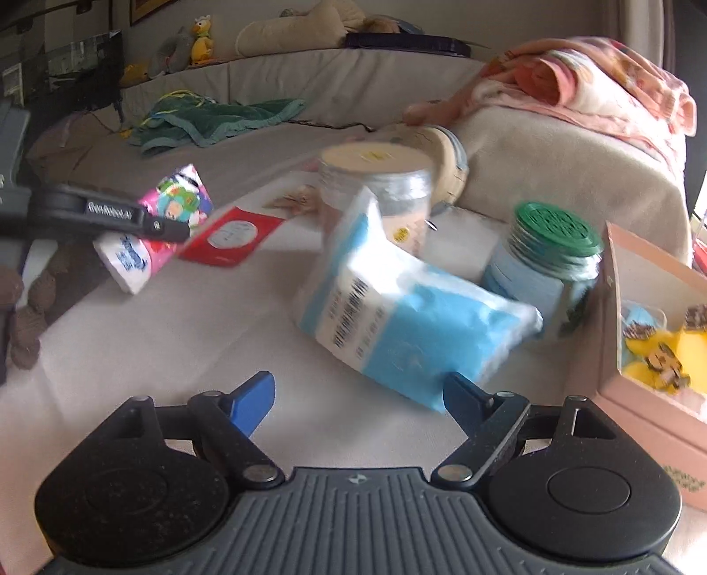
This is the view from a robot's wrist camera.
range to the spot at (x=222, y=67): 1027 millimetres
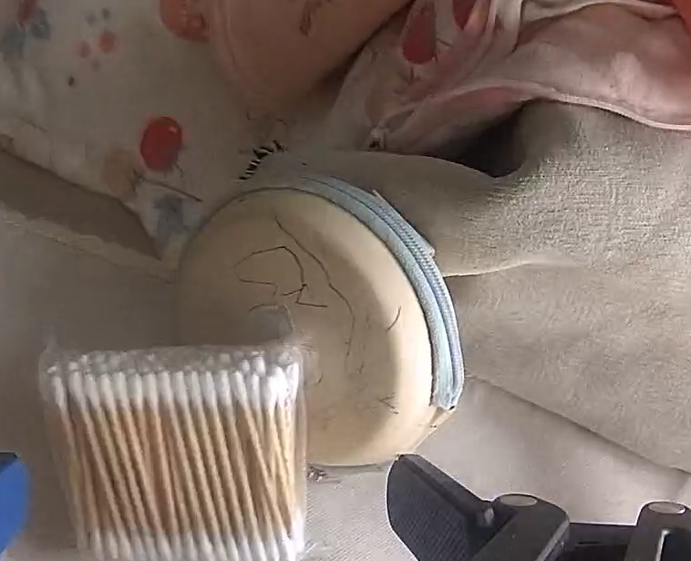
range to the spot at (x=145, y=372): 184 millimetres
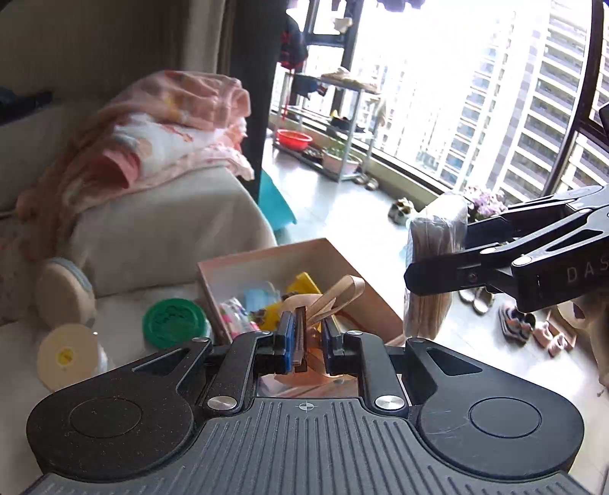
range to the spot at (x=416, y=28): 1627 millimetres
